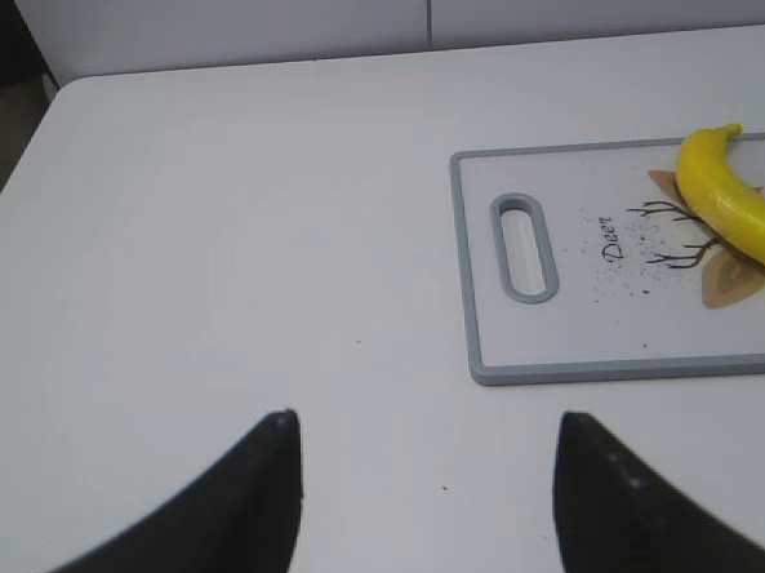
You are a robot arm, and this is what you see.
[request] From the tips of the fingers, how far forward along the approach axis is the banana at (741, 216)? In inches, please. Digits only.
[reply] 12.7
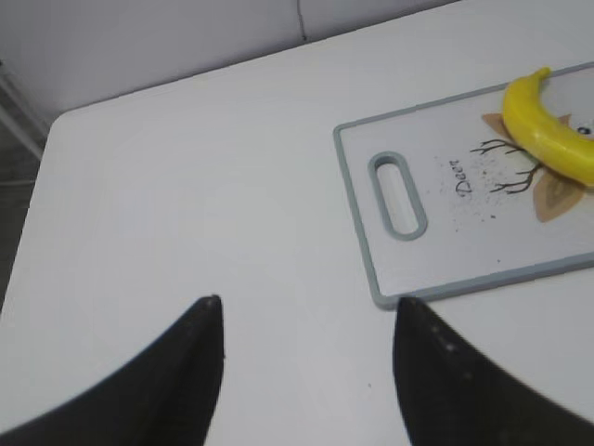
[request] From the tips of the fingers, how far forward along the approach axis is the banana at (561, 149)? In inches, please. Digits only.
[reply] 12.0
